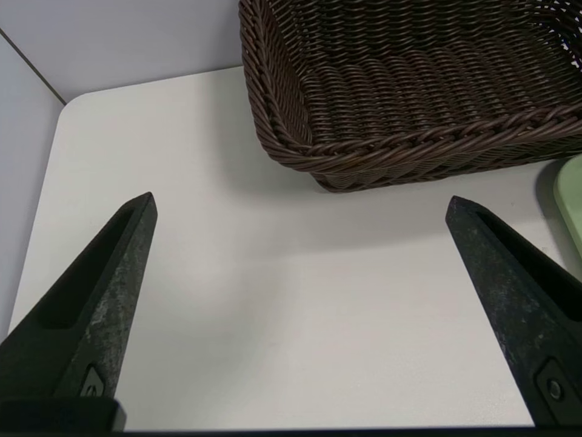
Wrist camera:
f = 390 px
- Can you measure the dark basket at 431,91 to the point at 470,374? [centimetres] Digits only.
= 22.7
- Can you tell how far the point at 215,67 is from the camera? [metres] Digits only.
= 0.400
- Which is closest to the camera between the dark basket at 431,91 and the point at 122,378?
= point at 122,378
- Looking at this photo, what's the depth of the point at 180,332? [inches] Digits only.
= 11.2
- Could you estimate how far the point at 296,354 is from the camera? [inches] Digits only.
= 10.6
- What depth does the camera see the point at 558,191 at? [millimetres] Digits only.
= 288
